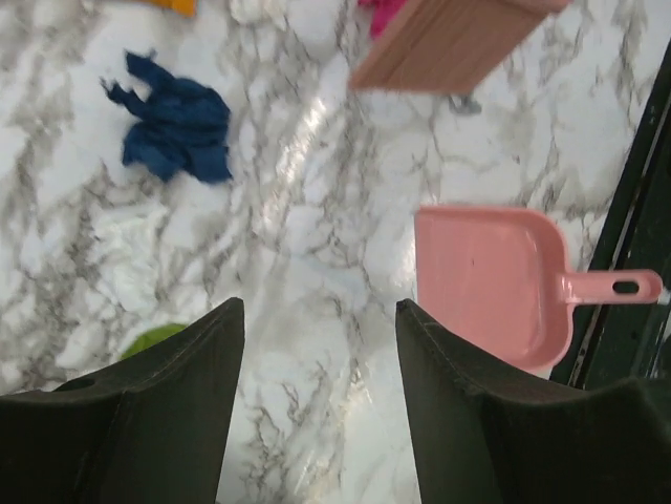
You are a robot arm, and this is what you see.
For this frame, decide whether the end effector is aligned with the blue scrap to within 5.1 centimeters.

no

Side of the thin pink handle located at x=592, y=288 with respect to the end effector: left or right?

right

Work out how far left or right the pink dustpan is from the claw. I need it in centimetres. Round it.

right: 15 centimeters

